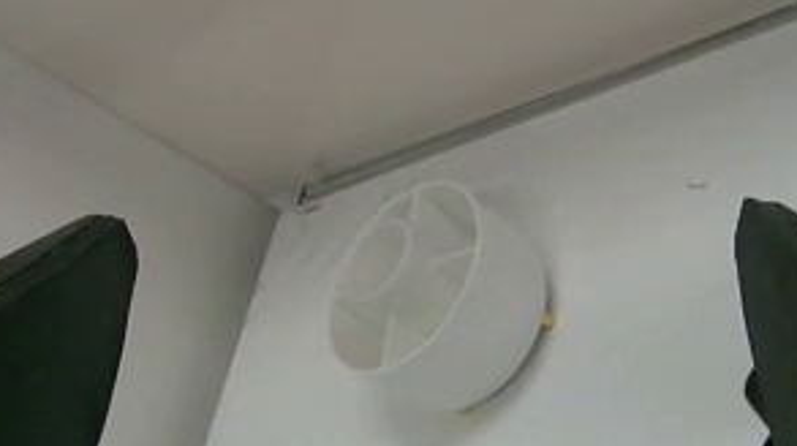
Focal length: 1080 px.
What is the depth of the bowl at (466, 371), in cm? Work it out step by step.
True span ~ 14.2 cm
Opposite edges: (373, 381), (509, 218)
Apparent span = sqrt((509 - 373)**2 + (381 - 218)**2) = 212 px
Depth = focal length * true span / apparent span = 1080 * 14.2 / 212 = 72.3 cm
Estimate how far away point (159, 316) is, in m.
1.038
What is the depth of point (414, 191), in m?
0.799
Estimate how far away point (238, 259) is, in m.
1.131
